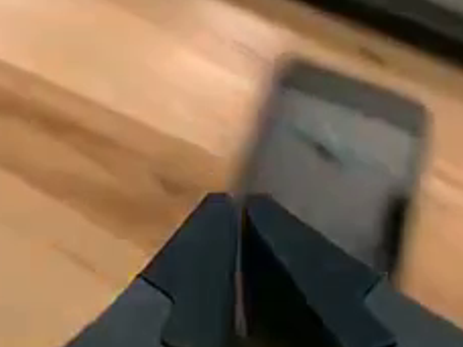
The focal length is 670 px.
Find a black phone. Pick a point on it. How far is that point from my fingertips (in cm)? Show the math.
Where the fingertips would meet: pixel (254, 230), depth ≈ 10.9 cm
Black phone: pixel (342, 167), depth ≈ 28.5 cm
Ahead = object depth - fingertip depth = 28.5 - 10.9 = 17.6 cm
Right of the fingertips ≈ 5.5 cm
Down from the fingertips ≈ 0.3 cm
Distance = sqrt(ahead^2 + right^2 + down^2) = sqrt(17.6^2 + 5.5^2 + 0.3^2) = 18.4 cm
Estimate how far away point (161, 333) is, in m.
0.063
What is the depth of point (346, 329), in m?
0.064
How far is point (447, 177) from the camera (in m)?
0.292
